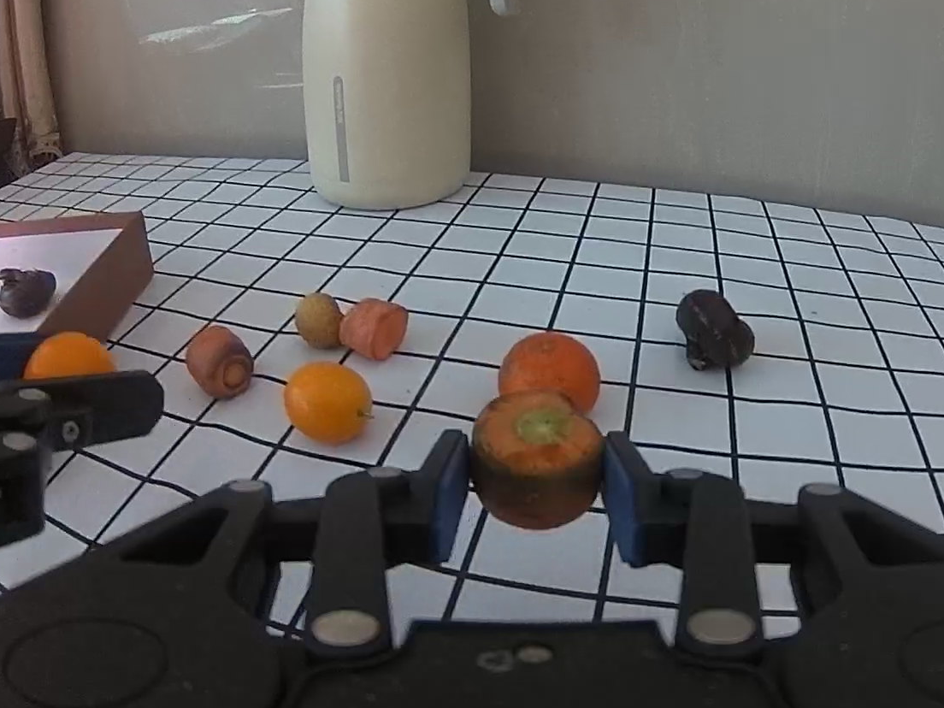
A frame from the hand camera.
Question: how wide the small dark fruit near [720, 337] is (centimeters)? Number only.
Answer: 2.8

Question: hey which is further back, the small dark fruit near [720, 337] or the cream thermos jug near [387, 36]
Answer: cream thermos jug

